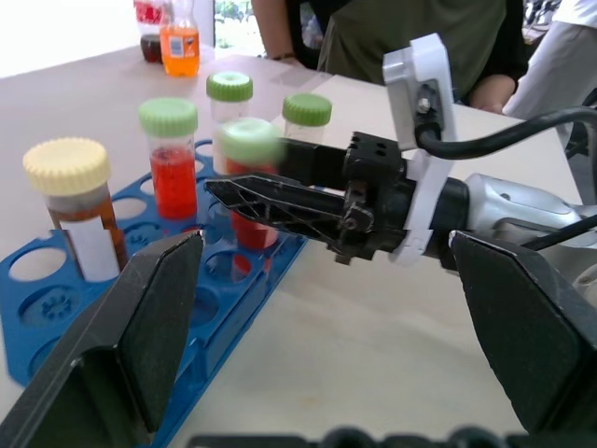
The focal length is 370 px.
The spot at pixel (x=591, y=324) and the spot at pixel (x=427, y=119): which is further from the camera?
the spot at pixel (x=427, y=119)
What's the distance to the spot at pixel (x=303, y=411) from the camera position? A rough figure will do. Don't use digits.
eight inches
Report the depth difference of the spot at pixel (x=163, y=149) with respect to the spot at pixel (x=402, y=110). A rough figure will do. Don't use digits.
two inches
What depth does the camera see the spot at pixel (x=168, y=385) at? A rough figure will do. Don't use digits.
three inches
